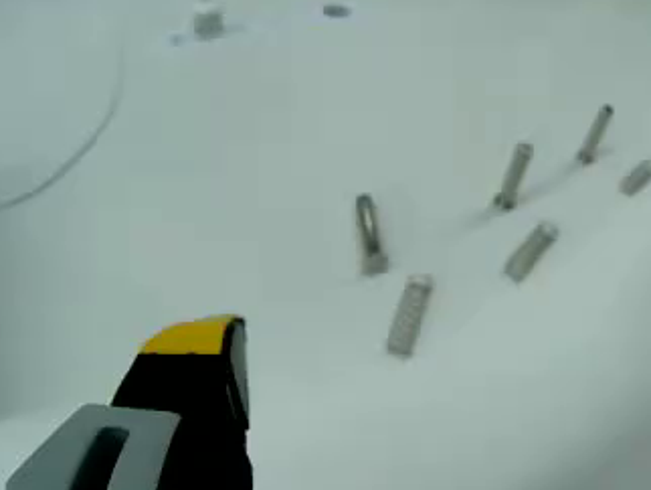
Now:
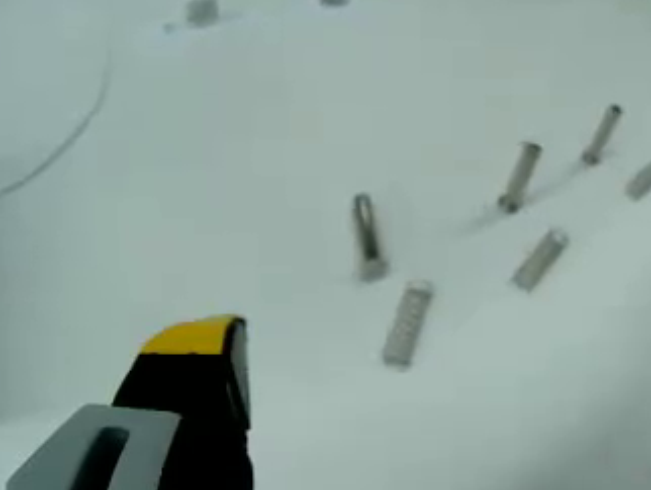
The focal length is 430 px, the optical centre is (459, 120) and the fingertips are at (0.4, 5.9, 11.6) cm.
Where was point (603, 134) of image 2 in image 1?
[596, 133]
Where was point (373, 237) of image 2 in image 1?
[374, 235]
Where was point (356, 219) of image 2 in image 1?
[358, 219]
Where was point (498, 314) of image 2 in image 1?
[497, 309]
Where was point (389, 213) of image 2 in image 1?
[390, 213]
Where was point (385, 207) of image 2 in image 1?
[386, 207]
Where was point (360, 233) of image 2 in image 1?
[362, 232]
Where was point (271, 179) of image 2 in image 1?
[276, 182]
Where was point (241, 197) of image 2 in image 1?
[248, 200]
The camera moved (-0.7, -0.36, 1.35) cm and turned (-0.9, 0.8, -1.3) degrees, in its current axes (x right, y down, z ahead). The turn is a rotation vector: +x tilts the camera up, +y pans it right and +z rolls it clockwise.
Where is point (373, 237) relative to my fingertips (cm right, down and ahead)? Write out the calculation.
In image 1: (374, 235)
Lens distortion: too large to triangulate
Depth by eye ≈ 25.1 cm
Right of the camera ≈ -5.3 cm
Down from the camera ≈ 7.1 cm
Offset = (right, down, depth) − fingertips = (-5.3, 7.1, 25.1) − (0.4, 5.9, 11.6) = (-5.7, 1.2, 13.5) cm
Is that point where the fingertips would close? no
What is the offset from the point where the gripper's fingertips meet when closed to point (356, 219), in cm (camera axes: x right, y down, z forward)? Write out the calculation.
In image 1: (358, 219)
Lens distortion: small
Without the rotation = (358, 219) rotated by (0.9, -0.8, 1.3) degrees = (350, 210)
Disparity in y = 210 − 219 = -9 px, too small to triangulate
Depth by eye ≈ 26.3 cm
Right of the camera ≈ -6.5 cm
Down from the camera ≈ 6.3 cm
Offset = (right, down, depth) − fingertips = (-6.5, 6.3, 26.3) − (0.4, 5.9, 11.6) = (-6.9, 0.4, 14.7) cm
Is that point where the fingertips would close? no
